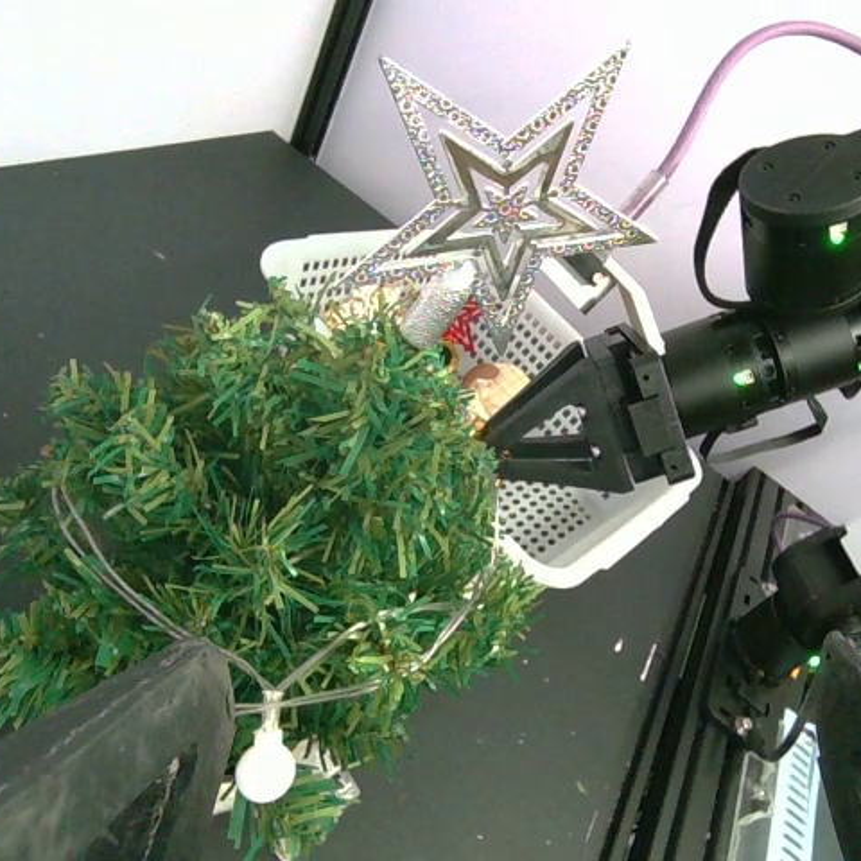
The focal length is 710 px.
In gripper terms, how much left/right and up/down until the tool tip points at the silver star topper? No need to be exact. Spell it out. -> left by one centimetre; up by five centimetres
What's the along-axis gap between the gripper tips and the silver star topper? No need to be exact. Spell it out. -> twelve centimetres
